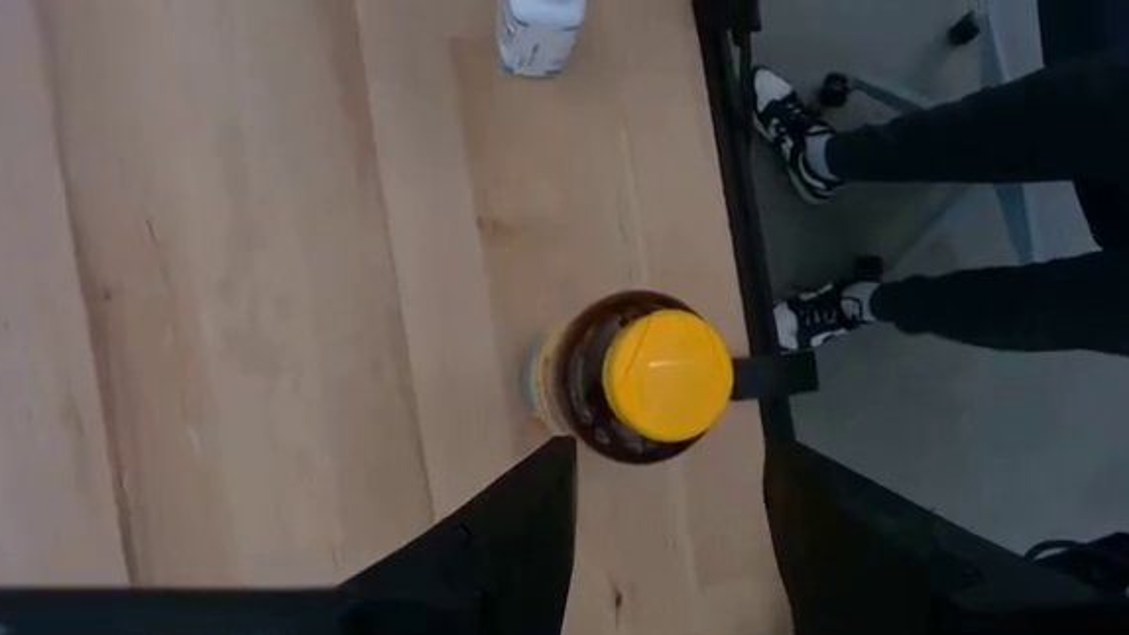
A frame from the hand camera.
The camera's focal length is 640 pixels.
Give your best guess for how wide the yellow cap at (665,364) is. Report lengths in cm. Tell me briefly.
From the image, the width of the yellow cap at (665,364) is estimated at 4.8 cm.
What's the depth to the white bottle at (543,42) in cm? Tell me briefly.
The estimated depth of the white bottle at (543,42) from the camera is 32.2 cm.
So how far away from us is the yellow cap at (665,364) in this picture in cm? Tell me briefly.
Measured from the camera, the yellow cap at (665,364) is 23.0 cm away.
